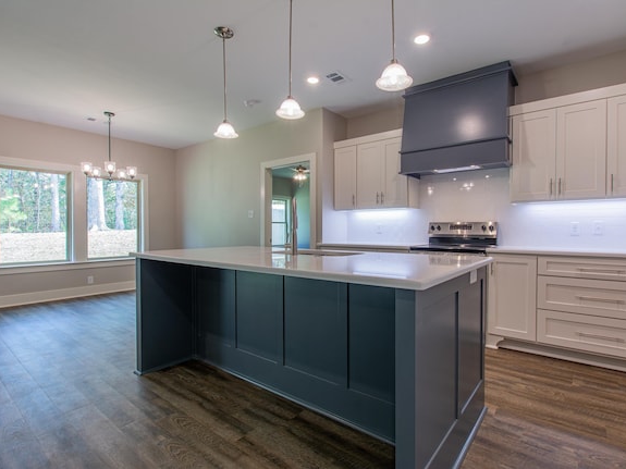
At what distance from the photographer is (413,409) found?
123 cm

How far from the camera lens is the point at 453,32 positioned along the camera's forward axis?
267cm

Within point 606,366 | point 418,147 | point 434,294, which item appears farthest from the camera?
point 418,147

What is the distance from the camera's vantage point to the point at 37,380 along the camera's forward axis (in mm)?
2546

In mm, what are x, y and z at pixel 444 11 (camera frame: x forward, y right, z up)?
(2417, 977, 1648)

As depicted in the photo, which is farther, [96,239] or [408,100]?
[96,239]

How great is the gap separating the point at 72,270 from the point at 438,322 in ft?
19.9

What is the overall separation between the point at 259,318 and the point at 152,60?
107 inches

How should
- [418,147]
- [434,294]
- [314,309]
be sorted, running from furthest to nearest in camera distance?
1. [418,147]
2. [314,309]
3. [434,294]

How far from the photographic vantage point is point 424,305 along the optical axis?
1.27 meters

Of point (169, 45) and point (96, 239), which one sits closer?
point (169, 45)

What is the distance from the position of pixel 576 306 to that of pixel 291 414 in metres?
2.47

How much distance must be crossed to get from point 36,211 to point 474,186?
628 centimetres

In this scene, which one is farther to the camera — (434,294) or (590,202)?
(590,202)

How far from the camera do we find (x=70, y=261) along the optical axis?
5.58 metres

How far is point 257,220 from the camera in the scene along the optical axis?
5253 millimetres

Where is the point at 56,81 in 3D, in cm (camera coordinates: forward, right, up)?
(375, -279, 167)

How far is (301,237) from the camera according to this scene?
27.3 feet

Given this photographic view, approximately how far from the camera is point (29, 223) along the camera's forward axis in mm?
5236

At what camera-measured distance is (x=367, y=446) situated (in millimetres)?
1703

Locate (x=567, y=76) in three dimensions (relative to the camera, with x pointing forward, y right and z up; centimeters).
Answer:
(315, 250, 154)

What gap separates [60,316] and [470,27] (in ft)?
18.1

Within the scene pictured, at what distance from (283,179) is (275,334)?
6.92 meters
